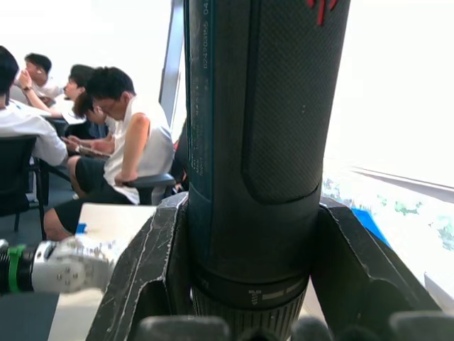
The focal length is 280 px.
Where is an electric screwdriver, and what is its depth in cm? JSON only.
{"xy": [262, 76], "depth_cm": 5.4}
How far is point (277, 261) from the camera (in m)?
0.071
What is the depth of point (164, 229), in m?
0.068
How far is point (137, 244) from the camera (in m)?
0.064
